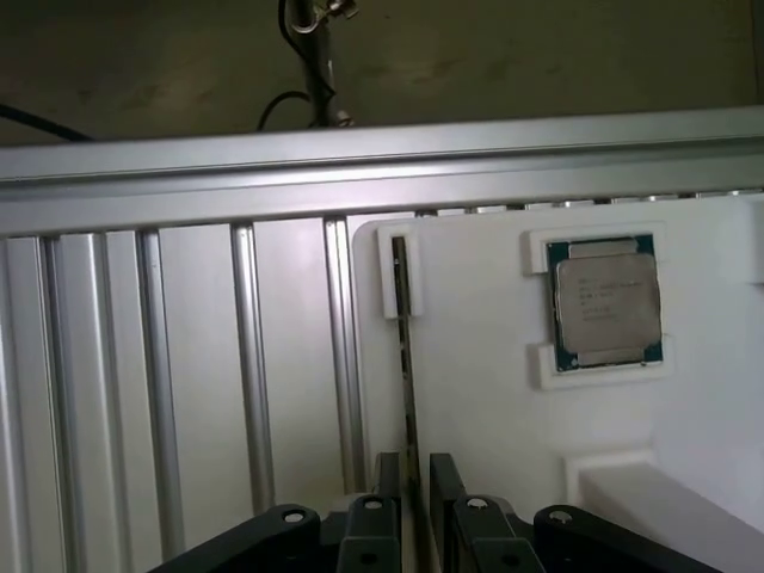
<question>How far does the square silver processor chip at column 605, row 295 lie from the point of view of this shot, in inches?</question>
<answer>7.3</answer>
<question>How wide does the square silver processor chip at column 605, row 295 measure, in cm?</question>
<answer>4.3</answer>
